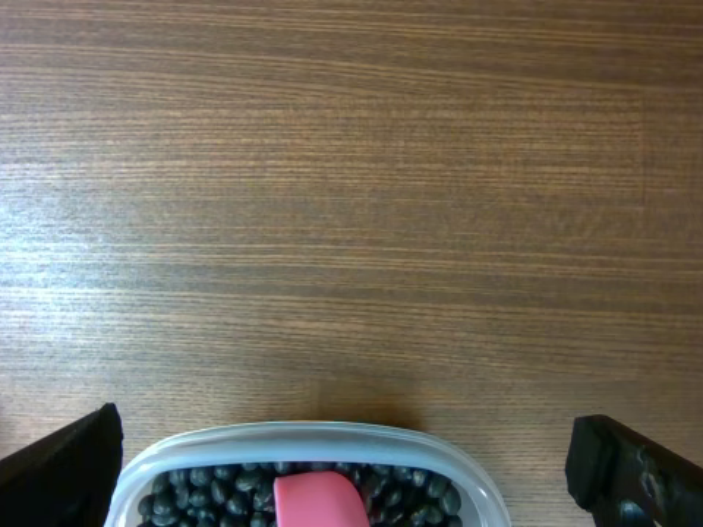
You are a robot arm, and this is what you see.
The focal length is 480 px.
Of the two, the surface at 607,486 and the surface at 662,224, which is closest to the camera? The surface at 607,486.
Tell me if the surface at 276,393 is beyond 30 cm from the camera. No.
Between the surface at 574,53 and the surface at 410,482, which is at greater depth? The surface at 574,53.
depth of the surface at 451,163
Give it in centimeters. About 24.7 cm.
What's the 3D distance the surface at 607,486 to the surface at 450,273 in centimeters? About 16.5 cm.
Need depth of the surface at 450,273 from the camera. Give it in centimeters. About 24.6 cm.
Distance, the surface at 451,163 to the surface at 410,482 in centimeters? About 15.5 cm.
